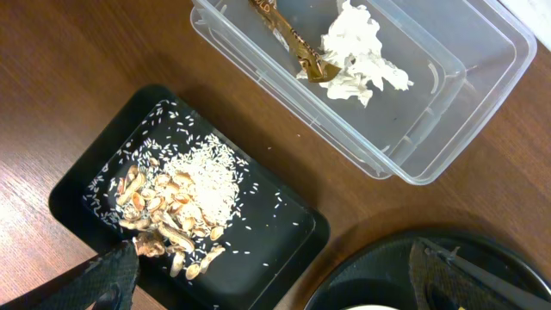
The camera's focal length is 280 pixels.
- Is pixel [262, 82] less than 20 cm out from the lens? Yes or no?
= No.
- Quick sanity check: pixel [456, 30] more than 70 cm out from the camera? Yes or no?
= No.
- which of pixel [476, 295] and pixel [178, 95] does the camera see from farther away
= pixel [178, 95]
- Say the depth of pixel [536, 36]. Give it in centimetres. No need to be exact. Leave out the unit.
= 37
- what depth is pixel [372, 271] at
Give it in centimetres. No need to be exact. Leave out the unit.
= 35
